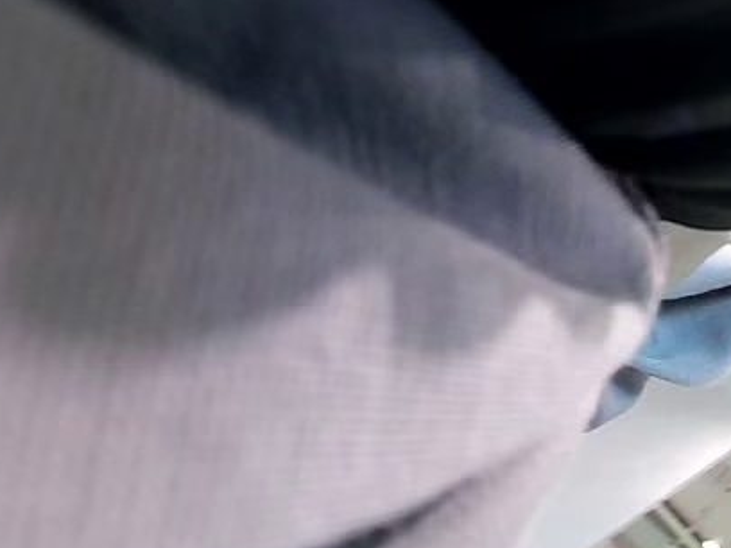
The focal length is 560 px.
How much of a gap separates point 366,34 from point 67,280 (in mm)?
34

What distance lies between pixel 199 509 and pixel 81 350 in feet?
0.055

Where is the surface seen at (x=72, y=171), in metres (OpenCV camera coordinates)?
(-0.023, -0.008, 0.048)

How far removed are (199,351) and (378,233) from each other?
2.1cm

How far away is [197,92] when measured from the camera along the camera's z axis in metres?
0.053

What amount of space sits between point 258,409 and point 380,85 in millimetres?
33

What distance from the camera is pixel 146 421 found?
4.8 centimetres

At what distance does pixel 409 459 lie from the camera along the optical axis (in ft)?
0.194

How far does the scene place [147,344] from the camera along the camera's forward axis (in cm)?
4.9

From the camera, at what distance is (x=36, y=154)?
4.8cm

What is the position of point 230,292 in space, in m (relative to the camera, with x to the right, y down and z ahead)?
(-0.012, 0.002, 0.051)

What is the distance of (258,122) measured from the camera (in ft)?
0.180

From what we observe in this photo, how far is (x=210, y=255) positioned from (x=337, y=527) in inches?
1.20

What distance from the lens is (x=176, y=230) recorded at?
0.166 feet

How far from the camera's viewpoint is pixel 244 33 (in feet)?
0.174

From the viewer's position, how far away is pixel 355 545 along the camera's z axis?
0.059 metres

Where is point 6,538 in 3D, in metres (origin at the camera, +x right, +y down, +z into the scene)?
(-0.027, 0.020, 0.043)
